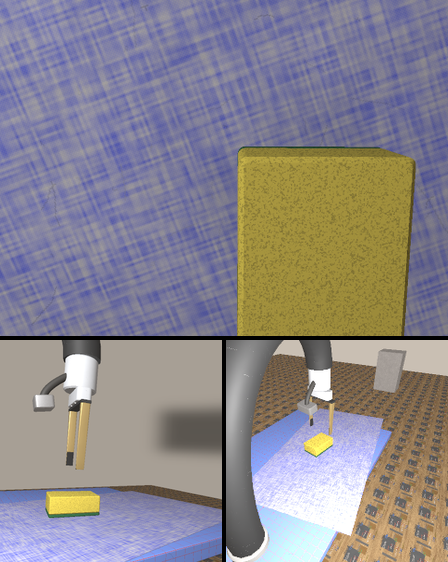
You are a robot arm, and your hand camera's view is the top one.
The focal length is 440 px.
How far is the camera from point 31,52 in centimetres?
19.8

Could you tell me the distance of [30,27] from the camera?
0.197m

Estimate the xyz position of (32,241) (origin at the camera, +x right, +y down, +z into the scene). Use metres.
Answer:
(-0.088, 0.034, 0.211)

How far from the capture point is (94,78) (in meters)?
0.199

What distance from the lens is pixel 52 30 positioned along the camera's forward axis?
197mm

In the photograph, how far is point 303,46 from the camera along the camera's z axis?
19.5 cm

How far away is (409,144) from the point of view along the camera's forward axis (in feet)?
0.657

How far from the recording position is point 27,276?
214mm

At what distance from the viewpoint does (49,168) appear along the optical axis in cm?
20.6

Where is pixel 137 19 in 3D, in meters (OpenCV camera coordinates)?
(-0.037, -0.064, 0.195)

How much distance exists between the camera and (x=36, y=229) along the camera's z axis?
210mm
